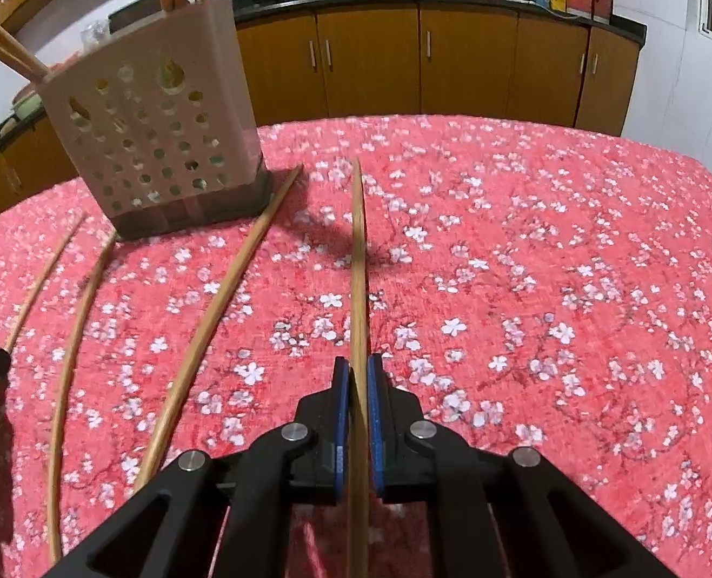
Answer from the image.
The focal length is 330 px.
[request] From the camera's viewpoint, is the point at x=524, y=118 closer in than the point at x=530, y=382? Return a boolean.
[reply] false
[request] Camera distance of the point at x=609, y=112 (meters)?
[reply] 1.129m
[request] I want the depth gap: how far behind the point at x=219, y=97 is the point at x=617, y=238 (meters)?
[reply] 0.029m
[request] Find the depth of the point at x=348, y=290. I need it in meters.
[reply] 0.163m
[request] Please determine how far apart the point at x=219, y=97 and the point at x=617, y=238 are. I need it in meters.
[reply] 0.261m
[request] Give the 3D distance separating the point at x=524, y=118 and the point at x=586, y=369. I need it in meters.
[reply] 1.510m
